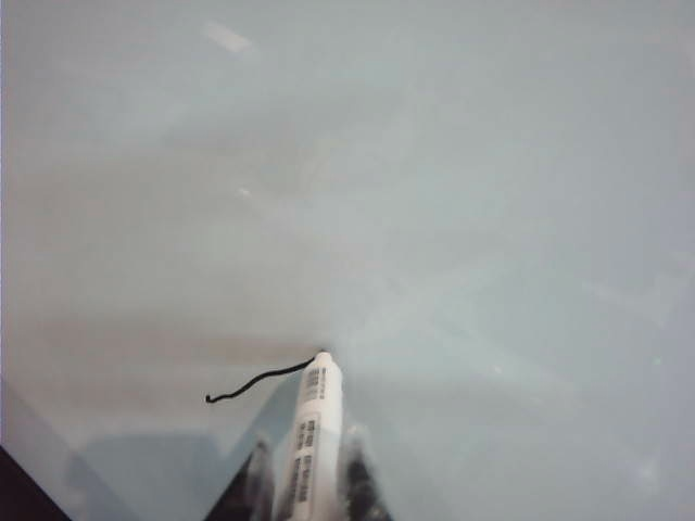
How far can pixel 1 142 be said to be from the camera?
0.232m

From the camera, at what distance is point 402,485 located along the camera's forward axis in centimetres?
21.6
